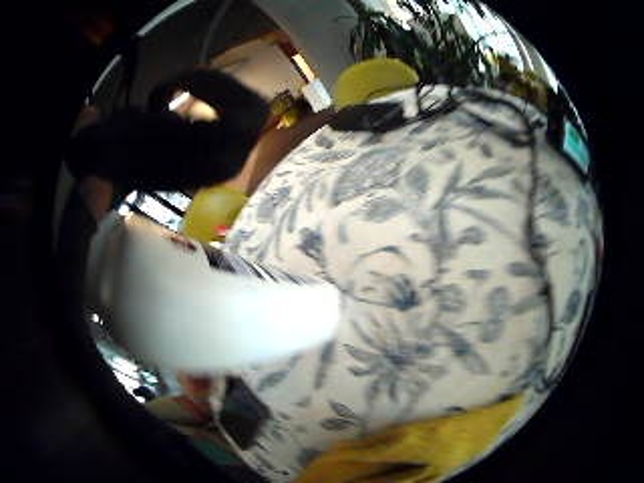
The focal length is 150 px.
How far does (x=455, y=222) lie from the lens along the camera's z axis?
10.1 cm

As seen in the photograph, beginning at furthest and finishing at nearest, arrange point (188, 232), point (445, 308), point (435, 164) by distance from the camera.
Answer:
point (188, 232)
point (435, 164)
point (445, 308)

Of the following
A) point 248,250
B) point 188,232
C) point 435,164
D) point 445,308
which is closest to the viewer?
point 445,308

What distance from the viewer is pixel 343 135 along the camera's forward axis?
241 millimetres

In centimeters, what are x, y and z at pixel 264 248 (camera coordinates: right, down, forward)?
(-8.6, 2.2, 20.0)

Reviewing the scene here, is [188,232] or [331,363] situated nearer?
[331,363]

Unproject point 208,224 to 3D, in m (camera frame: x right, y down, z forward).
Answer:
(-0.635, -0.044, 0.682)

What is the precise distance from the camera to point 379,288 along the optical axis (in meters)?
0.112

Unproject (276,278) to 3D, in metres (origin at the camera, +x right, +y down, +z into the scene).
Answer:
(-0.033, 0.030, 0.094)

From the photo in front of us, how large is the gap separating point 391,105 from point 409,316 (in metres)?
0.277

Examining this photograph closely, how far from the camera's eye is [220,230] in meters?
0.678

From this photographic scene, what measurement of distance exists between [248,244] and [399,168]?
0.767 ft

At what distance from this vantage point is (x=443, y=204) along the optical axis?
11.2cm

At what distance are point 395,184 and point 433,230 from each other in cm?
6.4

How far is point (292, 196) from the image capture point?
22.7 cm

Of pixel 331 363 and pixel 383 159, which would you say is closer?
pixel 331 363

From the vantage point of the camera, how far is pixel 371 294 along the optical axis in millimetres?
113

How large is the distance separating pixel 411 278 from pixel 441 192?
0.085 meters

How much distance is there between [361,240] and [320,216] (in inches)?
2.41

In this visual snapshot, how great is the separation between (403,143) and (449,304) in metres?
0.186

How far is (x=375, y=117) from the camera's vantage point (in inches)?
7.34

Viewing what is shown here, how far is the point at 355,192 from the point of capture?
0.556 feet
